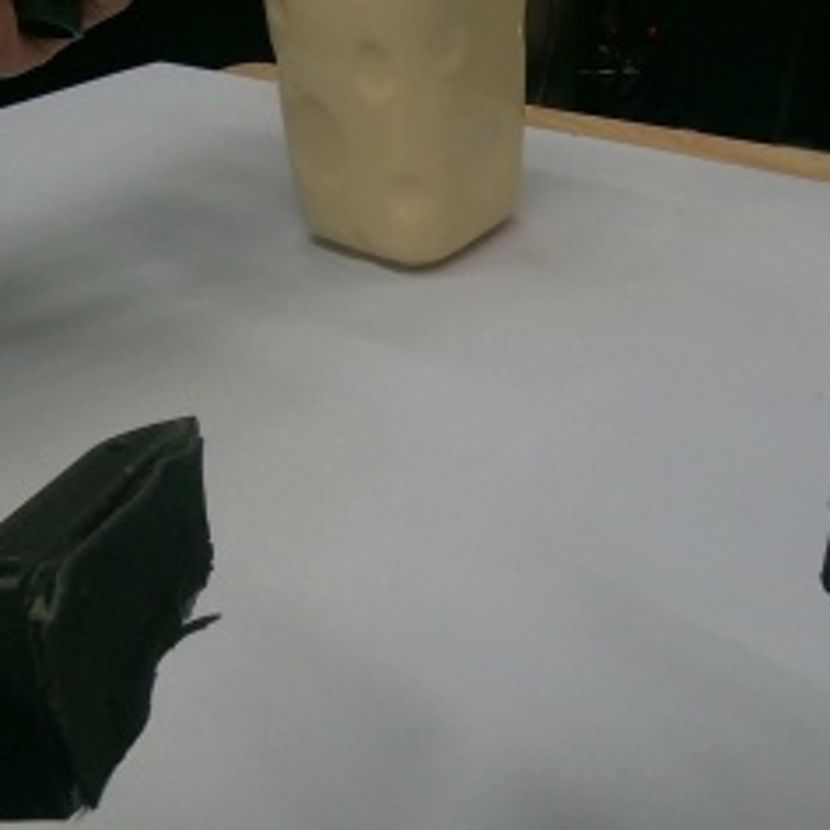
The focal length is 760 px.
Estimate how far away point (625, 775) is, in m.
0.154
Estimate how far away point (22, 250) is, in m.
0.363
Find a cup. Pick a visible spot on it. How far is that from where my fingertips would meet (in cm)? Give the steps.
Where the fingertips would meet: pixel (500, 463), depth ~ 11.2 cm
Cup: pixel (400, 120), depth ~ 27.9 cm
Ahead = object depth - fingertip depth = 27.9 - 11.2 = 16.7 cm
Right of the fingertips ~ -2.3 cm
Down from the fingertips ~ -11.6 cm
Distance = sqrt(ahead**2 + right**2 + down**2) = sqrt(16.7**2 + (-2.3)**2 + (-11.6)**2) = 20.5 cm
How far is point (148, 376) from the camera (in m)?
0.275
